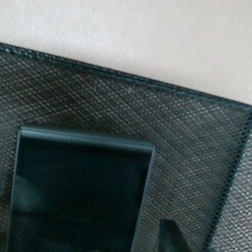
Please find the distance between the small squarish black phone near (81, 194) and the gripper's fingertips. Roughly is fine.
2 cm
